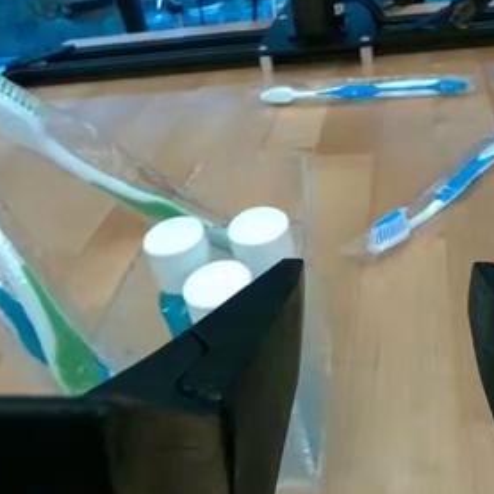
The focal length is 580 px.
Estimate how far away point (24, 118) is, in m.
0.199
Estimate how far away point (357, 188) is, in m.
0.401
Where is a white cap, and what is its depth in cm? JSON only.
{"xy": [213, 284], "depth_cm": 18.7}
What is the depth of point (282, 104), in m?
0.539
